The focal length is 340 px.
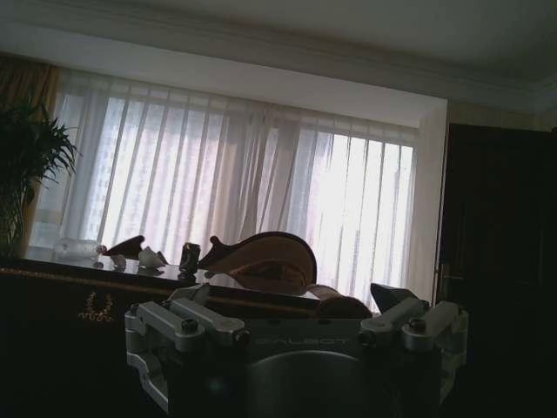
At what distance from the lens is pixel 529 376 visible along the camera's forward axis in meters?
2.139

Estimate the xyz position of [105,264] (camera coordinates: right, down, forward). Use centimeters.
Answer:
(-50.2, 15.6, 99.8)

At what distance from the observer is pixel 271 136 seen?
3331mm

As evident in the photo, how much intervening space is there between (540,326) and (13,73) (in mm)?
4558

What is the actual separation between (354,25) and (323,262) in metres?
1.976

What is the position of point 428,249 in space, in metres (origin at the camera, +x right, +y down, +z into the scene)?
(1.117, 0.279, 2.486)

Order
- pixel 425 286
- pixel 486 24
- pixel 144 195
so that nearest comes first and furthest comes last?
pixel 486 24
pixel 425 286
pixel 144 195

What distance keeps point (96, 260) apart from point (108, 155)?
2415 millimetres

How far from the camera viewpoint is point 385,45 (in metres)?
2.397

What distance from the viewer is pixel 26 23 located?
233.0 centimetres

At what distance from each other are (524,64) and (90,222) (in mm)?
3675

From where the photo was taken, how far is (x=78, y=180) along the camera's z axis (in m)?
3.100

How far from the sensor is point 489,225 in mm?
2275

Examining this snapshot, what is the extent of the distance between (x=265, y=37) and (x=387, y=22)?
82.6 centimetres

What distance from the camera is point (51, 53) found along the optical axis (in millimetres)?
2755

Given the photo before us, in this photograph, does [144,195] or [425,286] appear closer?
[425,286]

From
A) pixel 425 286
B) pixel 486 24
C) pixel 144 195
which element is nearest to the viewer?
pixel 486 24

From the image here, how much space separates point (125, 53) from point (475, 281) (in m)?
2.989

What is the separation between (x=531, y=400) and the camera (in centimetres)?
212.4

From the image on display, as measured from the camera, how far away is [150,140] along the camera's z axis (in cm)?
319.3

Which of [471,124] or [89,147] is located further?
[89,147]

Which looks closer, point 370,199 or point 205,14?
point 205,14

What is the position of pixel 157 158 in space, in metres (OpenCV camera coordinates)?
(-1.105, -0.501, 3.182)
